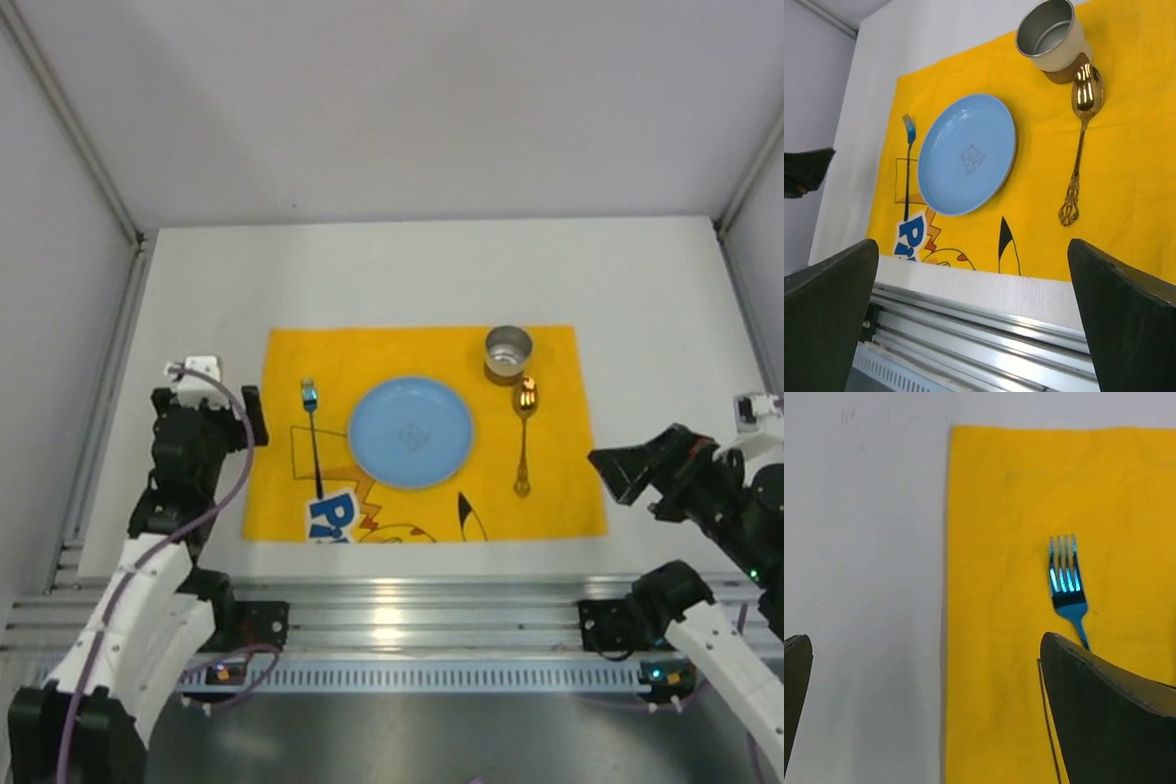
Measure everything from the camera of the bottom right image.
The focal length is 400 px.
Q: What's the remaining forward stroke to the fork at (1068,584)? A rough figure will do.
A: 10 cm
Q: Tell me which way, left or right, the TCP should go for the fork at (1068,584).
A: right
